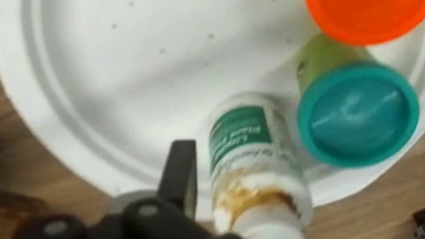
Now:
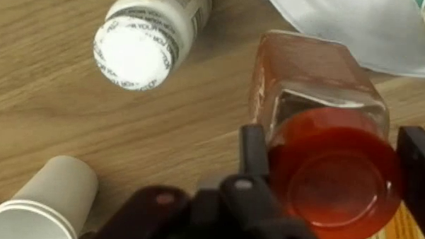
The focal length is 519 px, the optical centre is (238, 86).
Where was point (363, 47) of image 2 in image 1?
hidden
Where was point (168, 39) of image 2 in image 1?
out of view
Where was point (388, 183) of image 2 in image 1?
moved
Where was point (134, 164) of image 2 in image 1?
out of view
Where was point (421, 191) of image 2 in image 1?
on the gripper
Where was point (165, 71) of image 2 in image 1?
out of view
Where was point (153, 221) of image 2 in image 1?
on the gripper
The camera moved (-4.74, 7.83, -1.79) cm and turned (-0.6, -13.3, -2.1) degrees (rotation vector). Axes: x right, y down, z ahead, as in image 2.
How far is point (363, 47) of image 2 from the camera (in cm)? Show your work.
Match in image 1: hidden, so can't triangulate
Depth ≈ 30.7 cm
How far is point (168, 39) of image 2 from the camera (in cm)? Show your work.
Match in image 1: out of view, so can't triangulate
Depth ≈ 24.7 cm
